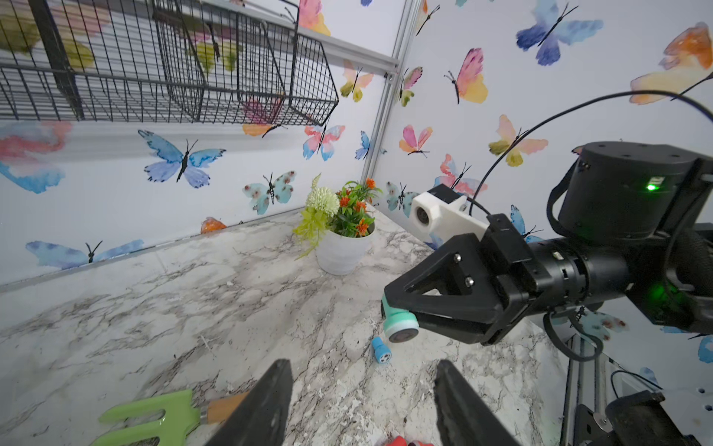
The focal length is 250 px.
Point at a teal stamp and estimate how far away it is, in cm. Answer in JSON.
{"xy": [399, 322], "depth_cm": 16.3}
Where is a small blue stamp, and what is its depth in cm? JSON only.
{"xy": [380, 350], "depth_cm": 42.8}
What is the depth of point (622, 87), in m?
0.469
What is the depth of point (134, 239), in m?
0.484
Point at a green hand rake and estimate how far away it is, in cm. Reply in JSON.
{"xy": [177, 419], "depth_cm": 30.0}
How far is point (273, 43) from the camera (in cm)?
46.3
